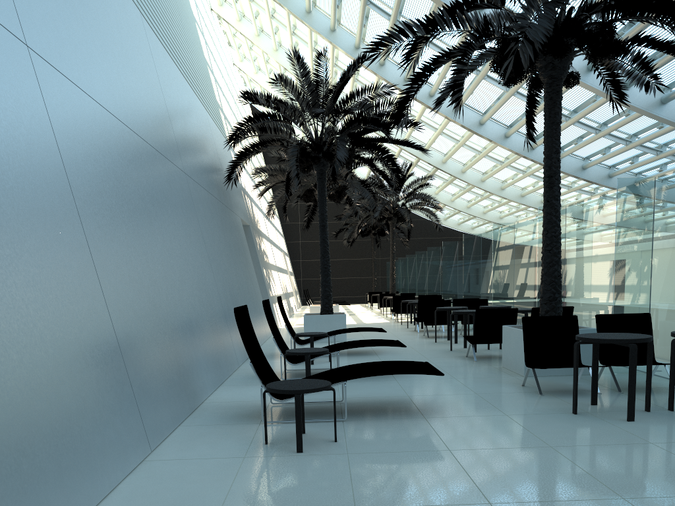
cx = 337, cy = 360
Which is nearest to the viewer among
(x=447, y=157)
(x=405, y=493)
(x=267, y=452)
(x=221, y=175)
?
(x=405, y=493)

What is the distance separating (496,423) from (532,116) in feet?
21.7

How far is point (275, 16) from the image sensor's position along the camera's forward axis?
72.2 ft

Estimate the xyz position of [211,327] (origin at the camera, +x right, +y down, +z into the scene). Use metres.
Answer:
(-1.83, -0.48, 8.34)

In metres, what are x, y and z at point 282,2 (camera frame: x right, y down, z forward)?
(-1.78, -11.55, 18.58)

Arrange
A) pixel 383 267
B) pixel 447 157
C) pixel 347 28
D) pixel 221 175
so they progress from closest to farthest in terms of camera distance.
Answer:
pixel 221 175, pixel 347 28, pixel 447 157, pixel 383 267

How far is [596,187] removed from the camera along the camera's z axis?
22.6 m

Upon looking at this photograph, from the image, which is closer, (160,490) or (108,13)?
(160,490)

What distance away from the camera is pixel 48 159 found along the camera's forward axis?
13.8ft

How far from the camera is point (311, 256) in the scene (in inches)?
1501

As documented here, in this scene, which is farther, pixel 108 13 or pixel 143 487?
pixel 108 13

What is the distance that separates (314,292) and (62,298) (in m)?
34.8

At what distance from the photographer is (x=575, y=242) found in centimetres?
1015

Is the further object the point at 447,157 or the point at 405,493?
the point at 447,157

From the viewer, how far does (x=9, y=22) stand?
13.6 feet

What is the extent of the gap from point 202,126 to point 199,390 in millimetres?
8253

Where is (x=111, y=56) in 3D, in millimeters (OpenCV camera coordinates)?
(-2619, -3513, 6647)

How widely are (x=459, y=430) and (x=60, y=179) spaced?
3879 mm

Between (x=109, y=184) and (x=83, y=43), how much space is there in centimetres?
157

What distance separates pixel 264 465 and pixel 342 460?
0.60 m

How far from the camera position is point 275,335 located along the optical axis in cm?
834

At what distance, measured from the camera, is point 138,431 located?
4.60m

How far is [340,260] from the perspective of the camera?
38.2m
